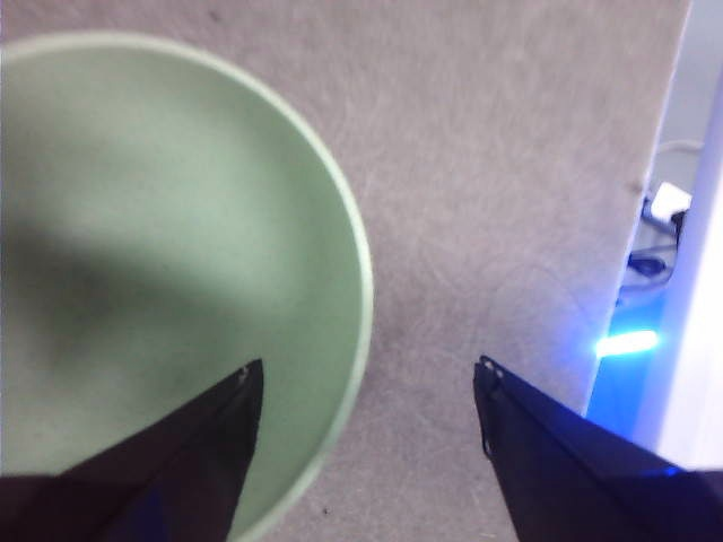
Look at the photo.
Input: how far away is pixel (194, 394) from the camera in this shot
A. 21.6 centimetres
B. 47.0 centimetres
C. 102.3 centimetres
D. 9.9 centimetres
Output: A.
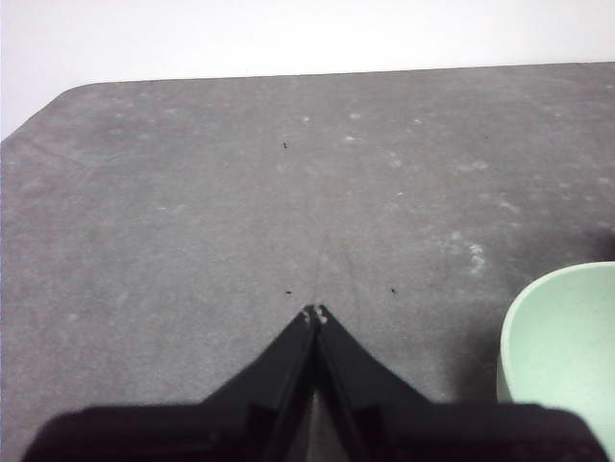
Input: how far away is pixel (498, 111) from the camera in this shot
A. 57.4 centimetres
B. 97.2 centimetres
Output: A.
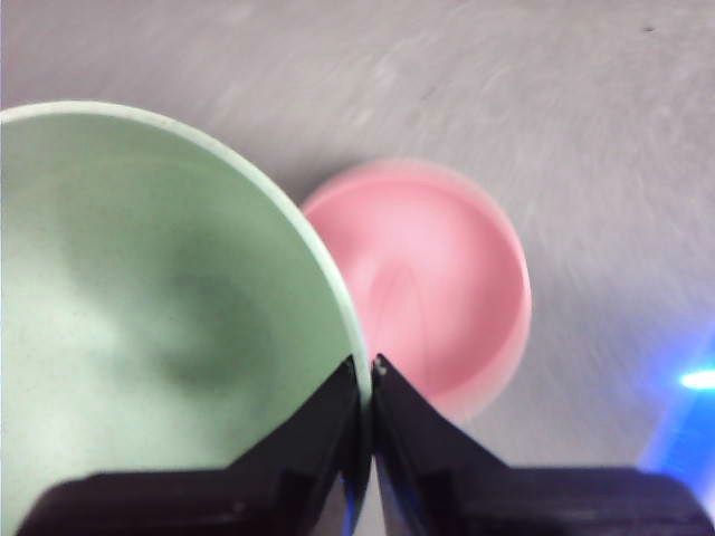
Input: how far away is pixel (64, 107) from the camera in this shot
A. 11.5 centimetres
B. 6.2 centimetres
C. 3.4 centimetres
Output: A.
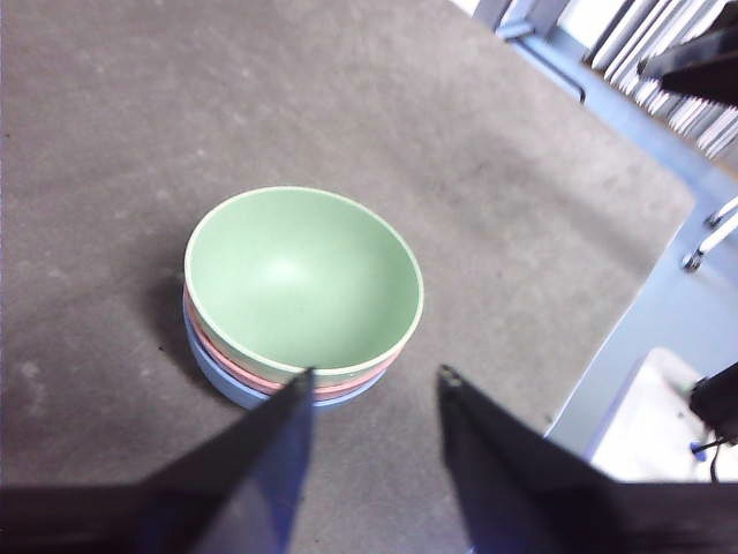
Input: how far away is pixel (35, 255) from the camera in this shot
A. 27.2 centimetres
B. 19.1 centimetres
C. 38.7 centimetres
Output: C.
